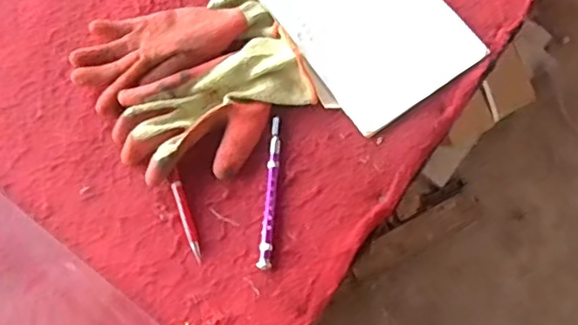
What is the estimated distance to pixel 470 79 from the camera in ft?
2.202

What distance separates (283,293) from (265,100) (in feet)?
0.680

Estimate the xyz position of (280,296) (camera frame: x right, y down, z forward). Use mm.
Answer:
(-9, 138, 607)

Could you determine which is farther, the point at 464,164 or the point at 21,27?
the point at 464,164

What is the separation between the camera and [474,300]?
144.3cm

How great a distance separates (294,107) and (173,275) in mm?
224

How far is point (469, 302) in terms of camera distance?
1442mm

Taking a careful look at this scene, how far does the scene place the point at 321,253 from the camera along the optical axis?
0.616 meters

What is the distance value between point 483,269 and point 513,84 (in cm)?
45.8

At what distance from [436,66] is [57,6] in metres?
0.459

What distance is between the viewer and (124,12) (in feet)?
2.336

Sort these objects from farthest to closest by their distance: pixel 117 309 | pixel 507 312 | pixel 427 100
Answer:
pixel 507 312 > pixel 427 100 > pixel 117 309

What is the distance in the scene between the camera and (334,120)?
660 mm

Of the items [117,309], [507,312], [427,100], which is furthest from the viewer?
[507,312]

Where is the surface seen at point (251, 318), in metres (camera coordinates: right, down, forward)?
(-0.039, 0.159, 0.601)

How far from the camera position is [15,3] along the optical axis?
725 millimetres

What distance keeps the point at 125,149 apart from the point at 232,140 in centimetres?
11.9

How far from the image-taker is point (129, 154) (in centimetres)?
64.7

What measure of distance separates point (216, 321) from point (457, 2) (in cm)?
45.7

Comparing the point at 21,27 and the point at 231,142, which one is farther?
the point at 21,27

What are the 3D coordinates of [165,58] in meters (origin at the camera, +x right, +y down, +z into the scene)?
(-0.135, -0.113, 0.647)

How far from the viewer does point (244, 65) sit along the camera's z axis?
0.645 metres

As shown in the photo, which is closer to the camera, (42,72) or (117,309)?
(117,309)
